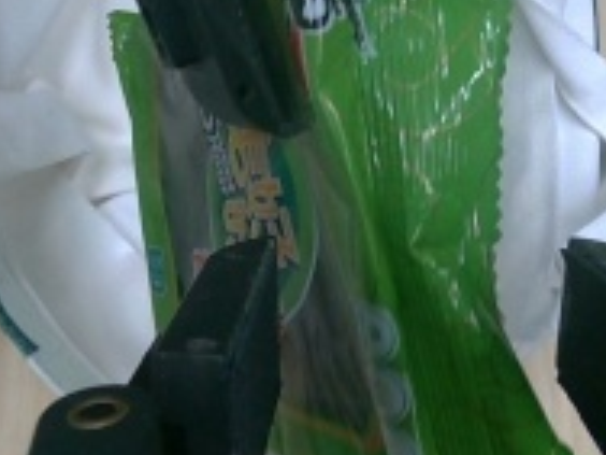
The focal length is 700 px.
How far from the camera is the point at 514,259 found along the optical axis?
25.1cm

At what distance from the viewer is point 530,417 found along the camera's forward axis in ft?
0.34

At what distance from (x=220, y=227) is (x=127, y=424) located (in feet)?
0.32

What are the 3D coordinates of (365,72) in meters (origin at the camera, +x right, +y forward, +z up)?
(0.010, 0.112, 0.025)

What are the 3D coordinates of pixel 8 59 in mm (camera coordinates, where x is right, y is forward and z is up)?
(-110, 274, 63)

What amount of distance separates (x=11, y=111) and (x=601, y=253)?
0.22m

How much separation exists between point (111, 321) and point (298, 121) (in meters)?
0.16

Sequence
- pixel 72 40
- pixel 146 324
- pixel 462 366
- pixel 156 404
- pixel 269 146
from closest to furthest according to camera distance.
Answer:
pixel 156 404
pixel 462 366
pixel 269 146
pixel 146 324
pixel 72 40

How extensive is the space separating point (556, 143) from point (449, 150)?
0.17 m

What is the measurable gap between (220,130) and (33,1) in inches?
6.26

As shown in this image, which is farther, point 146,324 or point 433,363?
point 146,324

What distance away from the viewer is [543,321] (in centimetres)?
21.7

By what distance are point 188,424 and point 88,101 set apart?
0.24m

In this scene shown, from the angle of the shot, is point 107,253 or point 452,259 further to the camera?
point 107,253

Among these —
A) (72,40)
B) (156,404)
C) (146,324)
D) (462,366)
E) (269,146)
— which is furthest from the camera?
(72,40)

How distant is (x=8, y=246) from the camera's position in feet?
0.77

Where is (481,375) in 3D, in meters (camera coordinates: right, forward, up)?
(0.029, 0.110, -0.024)

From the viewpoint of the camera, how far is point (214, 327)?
7.8 centimetres

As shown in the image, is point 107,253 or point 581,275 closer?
point 581,275

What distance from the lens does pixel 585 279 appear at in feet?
0.30

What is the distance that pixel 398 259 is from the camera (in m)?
0.11

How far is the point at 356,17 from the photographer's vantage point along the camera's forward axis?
0.367 feet

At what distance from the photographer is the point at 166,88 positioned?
177 millimetres
